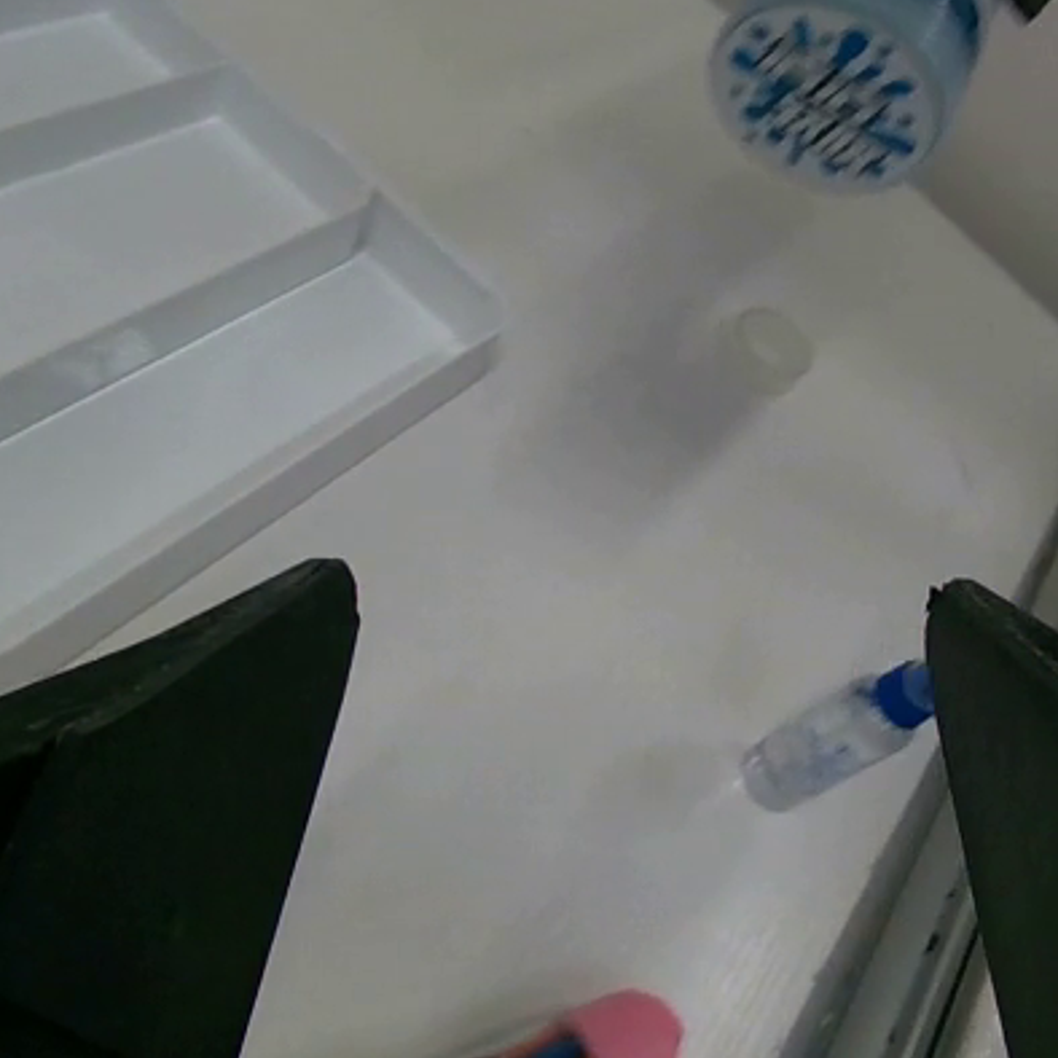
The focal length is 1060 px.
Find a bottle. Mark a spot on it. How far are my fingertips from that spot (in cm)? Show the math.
Where the fingertips would meet: at (633, 595), depth ≈ 14.9 cm
Bottle: at (866, 720), depth ≈ 39.9 cm
Forward = object depth - fingertip depth = 39.9 - 14.9 = 25.0 cm
Right of the fingertips ≈ 7.8 cm
Down from the fingertips ≈ 7.6 cm
Straight-line distance = √(forward² + right² + down²) = √(25.0² + 7.8² + 7.6²) = 27.3 cm
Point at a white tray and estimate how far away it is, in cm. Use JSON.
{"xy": [124, 312], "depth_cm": 40.0}
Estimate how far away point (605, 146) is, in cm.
66.2
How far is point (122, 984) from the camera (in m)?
0.09
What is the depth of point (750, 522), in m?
0.54
